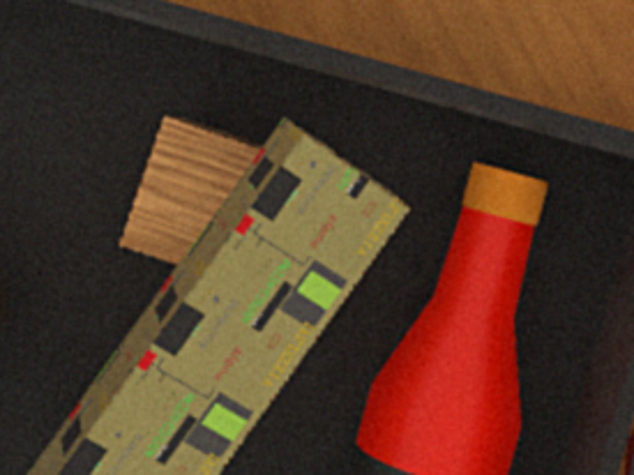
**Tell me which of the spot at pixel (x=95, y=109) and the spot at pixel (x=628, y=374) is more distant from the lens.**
spot at pixel (x=95, y=109)

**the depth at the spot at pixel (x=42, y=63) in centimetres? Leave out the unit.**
54.8

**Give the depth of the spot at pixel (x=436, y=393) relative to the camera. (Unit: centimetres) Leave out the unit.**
49.2

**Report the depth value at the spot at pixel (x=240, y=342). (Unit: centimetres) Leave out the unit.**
46.7

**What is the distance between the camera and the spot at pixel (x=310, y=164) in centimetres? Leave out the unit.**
45.6

